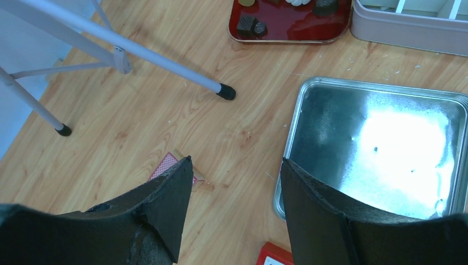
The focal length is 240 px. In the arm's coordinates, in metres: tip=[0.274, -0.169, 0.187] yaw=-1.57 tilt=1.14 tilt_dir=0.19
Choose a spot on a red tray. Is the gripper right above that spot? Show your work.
Red tray: at (294, 26)
Spot straight below the gripper: (284, 175)
Offset right in the picture ≈ 0.022 m
Offset up in the picture ≈ 0.206 m
Picture right, in the arm's axes = (cos(yaw), sin(yaw)) = (cos(-1.57), sin(-1.57)) = (0.001, -1.000)
Picture up, in the arm's axes = (-sin(yaw), cos(yaw)) = (1.000, 0.001)
Move = offset right × picture right + offset up × picture up = 0.022 × (0.001, -1.000) + 0.206 × (1.000, 0.001) = (0.206, -0.022) m
Target = tip + move = (0.274, -0.169) + (0.206, -0.022) = (0.480, -0.191) m
Length of the move = √(0.206² + (-0.022)²) = 0.207 m
Lined up (within 0.02 m)? 0.207 ≥ 0.02, so no
